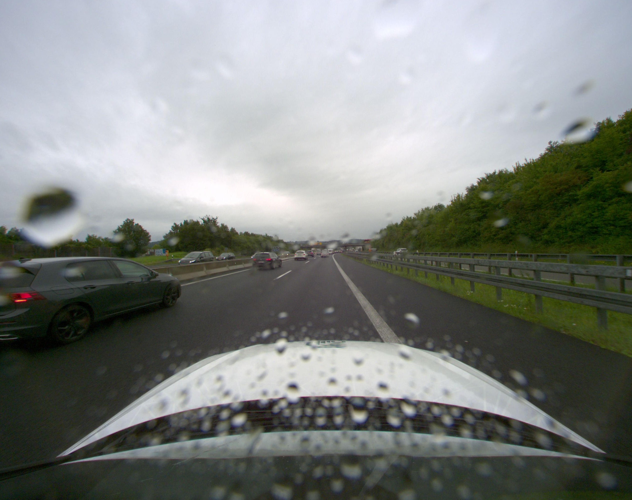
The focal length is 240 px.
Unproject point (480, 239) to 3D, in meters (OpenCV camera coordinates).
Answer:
(23.68, -1.41, 34.27)

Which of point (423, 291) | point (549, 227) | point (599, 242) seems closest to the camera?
point (423, 291)

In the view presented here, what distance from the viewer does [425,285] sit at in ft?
32.8

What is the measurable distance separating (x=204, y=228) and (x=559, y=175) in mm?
67141

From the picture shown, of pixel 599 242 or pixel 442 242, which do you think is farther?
pixel 442 242

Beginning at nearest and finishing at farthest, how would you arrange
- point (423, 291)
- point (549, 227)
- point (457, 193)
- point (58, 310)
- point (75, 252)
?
point (58, 310)
point (423, 291)
point (549, 227)
point (457, 193)
point (75, 252)

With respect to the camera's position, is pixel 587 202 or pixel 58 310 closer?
pixel 58 310

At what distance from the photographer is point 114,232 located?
4642 cm

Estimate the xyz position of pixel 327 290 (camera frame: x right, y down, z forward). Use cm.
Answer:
(47, 154, 939)

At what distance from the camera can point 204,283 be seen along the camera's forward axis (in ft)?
38.5

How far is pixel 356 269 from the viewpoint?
1991 centimetres

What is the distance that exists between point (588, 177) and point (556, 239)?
6.21 m

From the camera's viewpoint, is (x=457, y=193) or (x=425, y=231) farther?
(x=425, y=231)

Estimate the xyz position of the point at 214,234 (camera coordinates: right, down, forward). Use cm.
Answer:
(-2670, -393, 6489)

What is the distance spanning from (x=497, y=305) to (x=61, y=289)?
9.17 metres

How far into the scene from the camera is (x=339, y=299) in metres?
7.45

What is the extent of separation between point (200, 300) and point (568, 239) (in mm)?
29407

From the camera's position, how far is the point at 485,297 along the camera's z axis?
7359 mm

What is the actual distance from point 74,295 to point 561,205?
32.9 m

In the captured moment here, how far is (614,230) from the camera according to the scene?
17577 mm

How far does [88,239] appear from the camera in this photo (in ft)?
239

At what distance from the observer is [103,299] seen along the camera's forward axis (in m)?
4.84

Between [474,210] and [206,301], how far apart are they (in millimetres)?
40818
